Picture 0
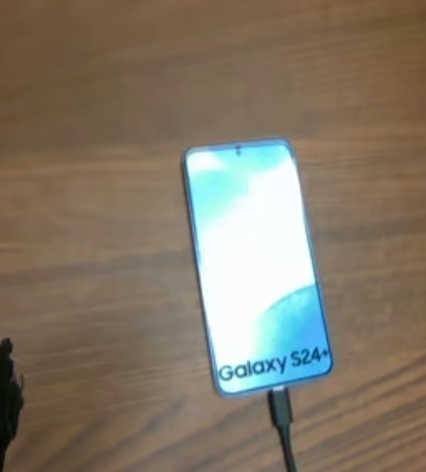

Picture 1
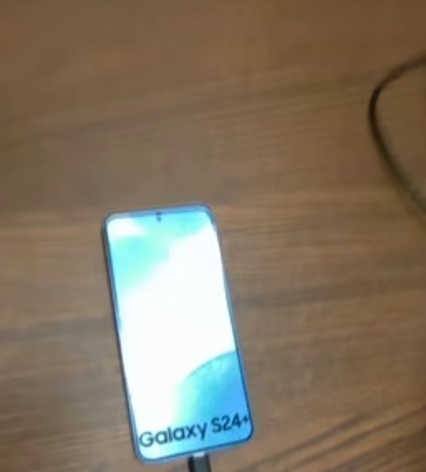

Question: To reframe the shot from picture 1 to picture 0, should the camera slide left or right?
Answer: left

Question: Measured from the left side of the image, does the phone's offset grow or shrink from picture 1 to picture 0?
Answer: grow

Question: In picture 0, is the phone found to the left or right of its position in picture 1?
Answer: right

